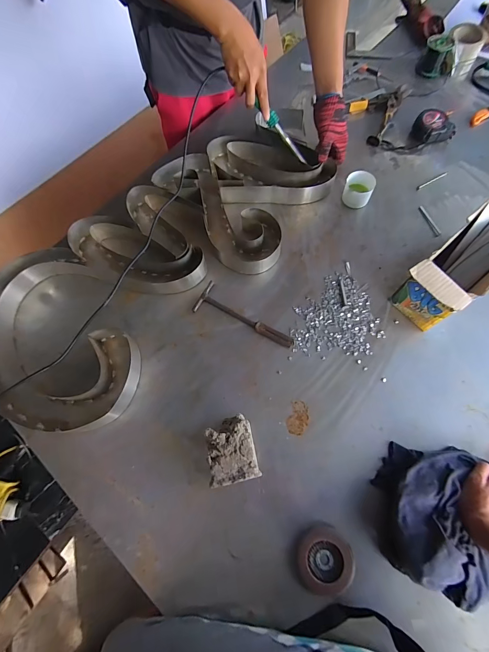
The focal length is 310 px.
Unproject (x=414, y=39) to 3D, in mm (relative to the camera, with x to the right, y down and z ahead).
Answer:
(554, -935, 1016)

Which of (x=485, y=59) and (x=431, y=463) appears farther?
(x=485, y=59)

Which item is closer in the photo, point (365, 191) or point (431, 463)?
point (431, 463)

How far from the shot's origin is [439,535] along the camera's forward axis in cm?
46.2

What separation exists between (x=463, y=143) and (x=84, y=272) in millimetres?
1042

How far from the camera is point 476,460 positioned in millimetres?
523

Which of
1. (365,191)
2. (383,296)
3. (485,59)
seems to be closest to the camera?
(383,296)

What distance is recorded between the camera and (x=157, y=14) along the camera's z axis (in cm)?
71.9

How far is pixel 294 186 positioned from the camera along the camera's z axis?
778 millimetres

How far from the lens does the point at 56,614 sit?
47.29 inches

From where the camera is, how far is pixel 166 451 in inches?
22.98

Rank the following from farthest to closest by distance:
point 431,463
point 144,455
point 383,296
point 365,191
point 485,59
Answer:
point 485,59, point 365,191, point 383,296, point 144,455, point 431,463

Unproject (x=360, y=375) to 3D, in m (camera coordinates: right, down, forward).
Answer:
(0.230, 0.098, 0.614)

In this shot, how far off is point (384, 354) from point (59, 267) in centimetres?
74.9

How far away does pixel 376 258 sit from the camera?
0.705 meters

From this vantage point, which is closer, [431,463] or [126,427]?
[431,463]

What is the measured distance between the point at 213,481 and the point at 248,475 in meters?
0.058

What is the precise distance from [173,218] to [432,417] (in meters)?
0.686

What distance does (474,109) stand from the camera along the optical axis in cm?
88.1

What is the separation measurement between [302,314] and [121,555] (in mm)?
550

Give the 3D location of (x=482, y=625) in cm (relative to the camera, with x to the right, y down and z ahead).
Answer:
(35.7, 44.8, 46.7)

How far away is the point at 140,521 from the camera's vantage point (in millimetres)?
543

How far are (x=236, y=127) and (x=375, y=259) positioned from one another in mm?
526
